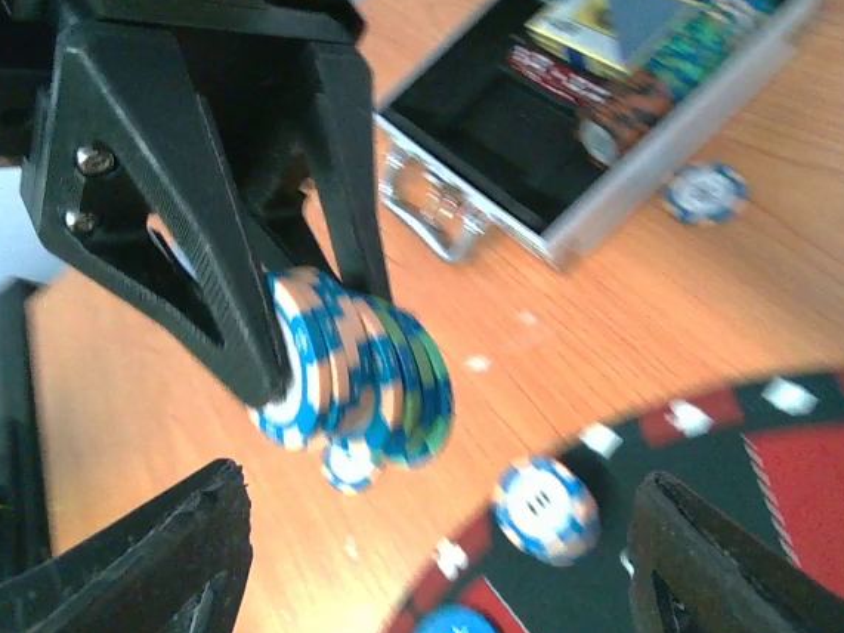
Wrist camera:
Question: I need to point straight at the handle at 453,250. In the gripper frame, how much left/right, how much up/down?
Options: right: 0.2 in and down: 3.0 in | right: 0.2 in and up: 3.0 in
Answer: right: 0.2 in and down: 3.0 in

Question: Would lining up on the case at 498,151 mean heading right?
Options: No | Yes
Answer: Yes

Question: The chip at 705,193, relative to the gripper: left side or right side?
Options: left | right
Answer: right

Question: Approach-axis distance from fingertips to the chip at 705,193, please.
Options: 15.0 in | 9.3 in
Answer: 9.3 in

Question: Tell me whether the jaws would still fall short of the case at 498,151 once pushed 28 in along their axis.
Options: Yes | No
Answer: No

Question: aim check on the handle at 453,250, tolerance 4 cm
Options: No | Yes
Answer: No

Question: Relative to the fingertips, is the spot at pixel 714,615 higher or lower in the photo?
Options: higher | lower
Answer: lower

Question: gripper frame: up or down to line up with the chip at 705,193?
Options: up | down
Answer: down

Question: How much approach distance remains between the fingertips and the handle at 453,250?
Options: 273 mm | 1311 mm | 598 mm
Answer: 273 mm

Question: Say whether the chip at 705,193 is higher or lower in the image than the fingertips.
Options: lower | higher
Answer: higher

